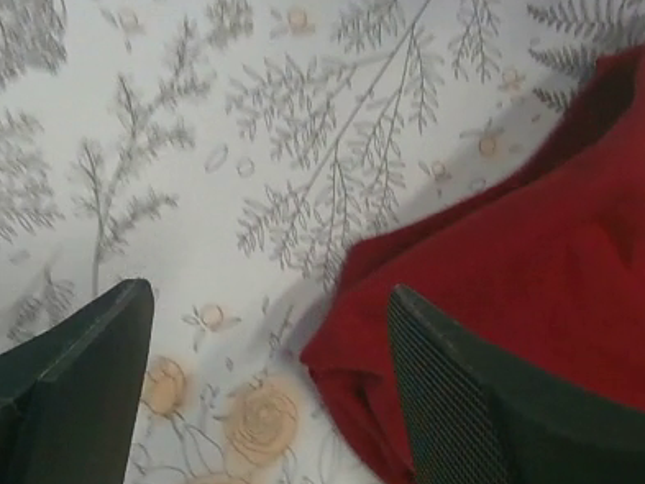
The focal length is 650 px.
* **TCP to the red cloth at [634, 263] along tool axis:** 6cm
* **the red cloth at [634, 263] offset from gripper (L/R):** 14cm to the right
